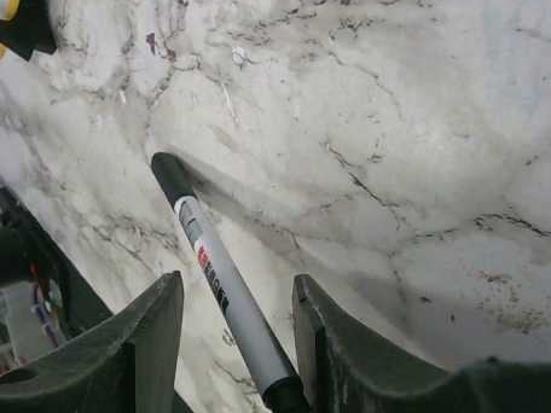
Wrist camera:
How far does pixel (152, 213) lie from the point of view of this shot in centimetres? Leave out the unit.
25.2
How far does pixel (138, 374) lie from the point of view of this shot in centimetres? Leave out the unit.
8.9
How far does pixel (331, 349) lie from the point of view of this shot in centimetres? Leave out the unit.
8.7
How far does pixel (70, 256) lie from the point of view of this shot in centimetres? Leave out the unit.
39.8
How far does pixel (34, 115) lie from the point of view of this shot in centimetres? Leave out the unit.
37.2
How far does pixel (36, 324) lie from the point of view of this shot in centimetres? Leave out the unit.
59.7
